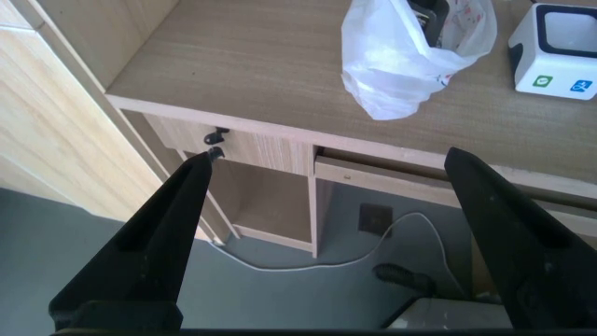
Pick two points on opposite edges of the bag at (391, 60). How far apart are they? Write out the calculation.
True span ≈ 14.9 cm
Edges: (342, 60), (476, 60)
Apparent span = 476 - 342 = 134 px
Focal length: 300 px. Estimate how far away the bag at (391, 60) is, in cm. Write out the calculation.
Depth = focal length * true span / apparent span = 300 * 14.9 / 134 = 33.4 cm
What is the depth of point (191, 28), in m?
0.52
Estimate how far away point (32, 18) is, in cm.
34.5
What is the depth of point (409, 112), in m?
0.37
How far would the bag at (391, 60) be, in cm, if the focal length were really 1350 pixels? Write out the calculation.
Depth = focal length * true span / apparent span = 1350 * 14.9 / 134 = 150.1 cm
